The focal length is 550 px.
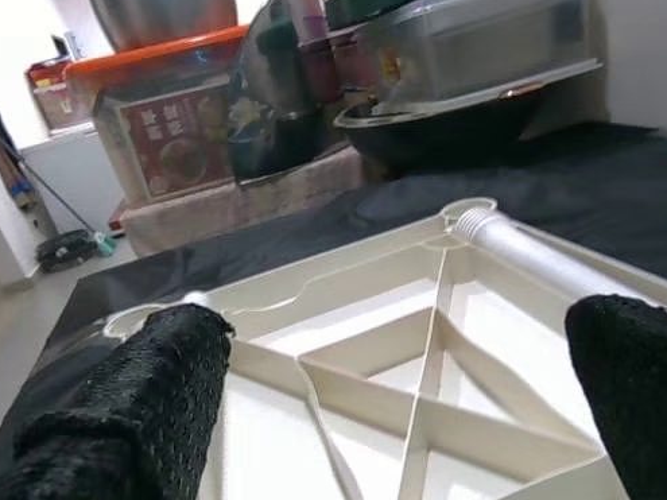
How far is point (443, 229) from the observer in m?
0.53

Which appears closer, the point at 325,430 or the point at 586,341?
the point at 586,341

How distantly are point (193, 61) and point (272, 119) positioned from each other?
0.575ft

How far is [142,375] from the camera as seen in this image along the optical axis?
7.2 centimetres

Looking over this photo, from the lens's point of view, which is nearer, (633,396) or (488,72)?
(633,396)

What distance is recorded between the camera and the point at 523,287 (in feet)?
1.29

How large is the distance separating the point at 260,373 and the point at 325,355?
0.06 m

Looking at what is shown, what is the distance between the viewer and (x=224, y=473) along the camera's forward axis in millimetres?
300

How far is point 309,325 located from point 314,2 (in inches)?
34.67

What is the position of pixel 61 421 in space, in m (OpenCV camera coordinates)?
(-0.030, 0.019, 0.062)

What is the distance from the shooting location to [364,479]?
0.27 meters

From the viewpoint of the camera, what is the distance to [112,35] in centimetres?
112.1

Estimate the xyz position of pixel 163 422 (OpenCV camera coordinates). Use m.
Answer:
(-0.021, 0.022, 0.070)

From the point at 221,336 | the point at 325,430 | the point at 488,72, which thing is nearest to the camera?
the point at 221,336

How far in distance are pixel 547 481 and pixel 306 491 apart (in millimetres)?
121

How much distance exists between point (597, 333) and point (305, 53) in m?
1.12

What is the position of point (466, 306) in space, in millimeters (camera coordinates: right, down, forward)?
(100, 42, 406)

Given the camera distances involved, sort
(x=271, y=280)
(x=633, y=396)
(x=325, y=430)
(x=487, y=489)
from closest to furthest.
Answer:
(x=633, y=396)
(x=487, y=489)
(x=325, y=430)
(x=271, y=280)

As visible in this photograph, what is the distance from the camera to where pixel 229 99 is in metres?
1.07

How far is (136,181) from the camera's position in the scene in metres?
1.10

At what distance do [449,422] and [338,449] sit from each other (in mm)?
63

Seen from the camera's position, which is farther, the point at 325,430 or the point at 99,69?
the point at 99,69

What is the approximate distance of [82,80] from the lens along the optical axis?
3.420ft
